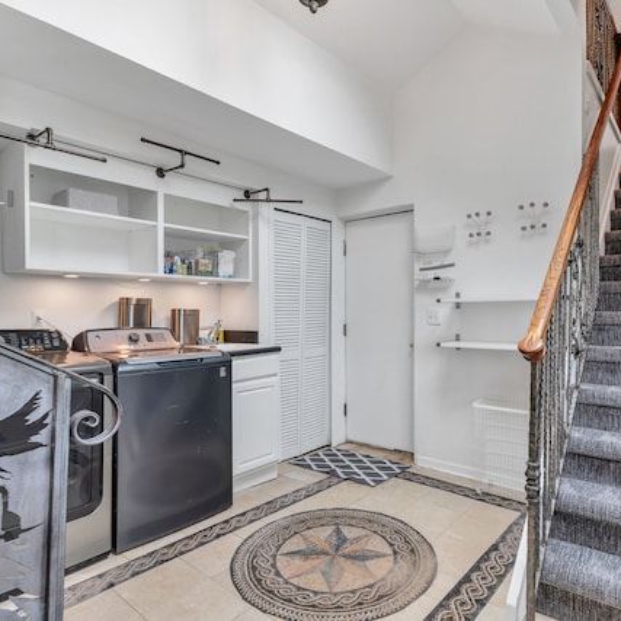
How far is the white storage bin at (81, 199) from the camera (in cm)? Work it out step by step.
Edges: (53, 195), (118, 206)
Physical size ≈ 38.6 cm
Size in the image = sqrt((118 - 53)^2 + (206 - 195)^2) = 66 px
Focal length ≈ 460 px
Distance = focal length * physical size / size in the image = 460 * 38.6 / 66 = 269.0 cm
